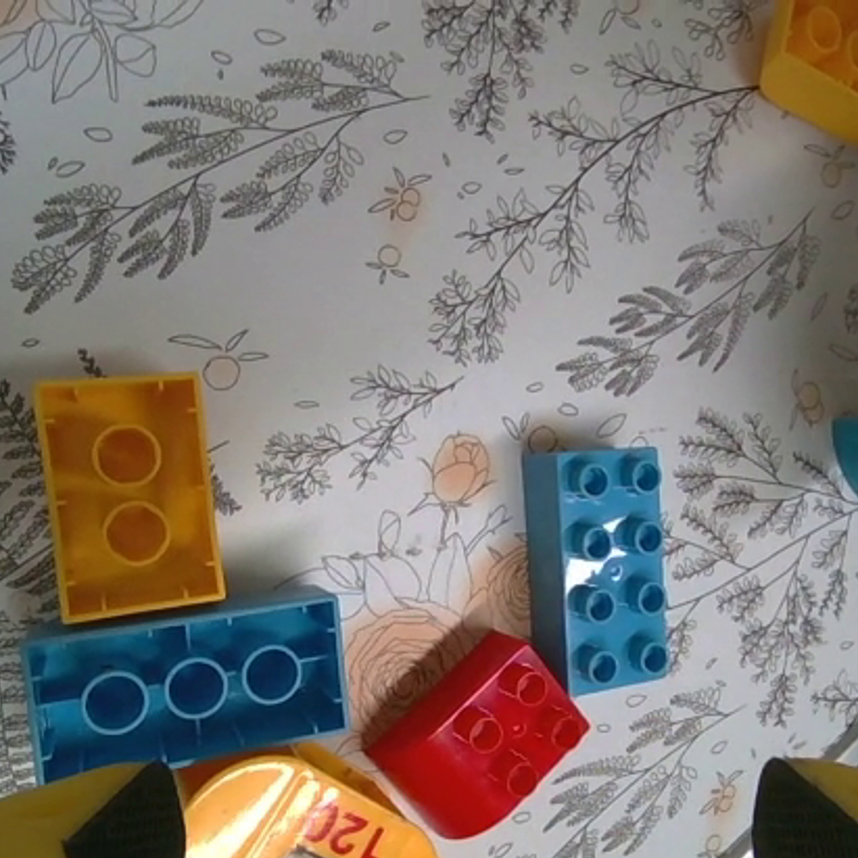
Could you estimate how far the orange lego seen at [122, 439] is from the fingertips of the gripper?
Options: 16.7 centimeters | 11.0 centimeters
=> 11.0 centimeters
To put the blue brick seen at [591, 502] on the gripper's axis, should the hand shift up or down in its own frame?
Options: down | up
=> down
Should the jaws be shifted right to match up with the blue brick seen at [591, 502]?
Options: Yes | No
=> Yes
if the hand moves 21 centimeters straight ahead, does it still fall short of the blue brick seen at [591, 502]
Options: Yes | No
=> No
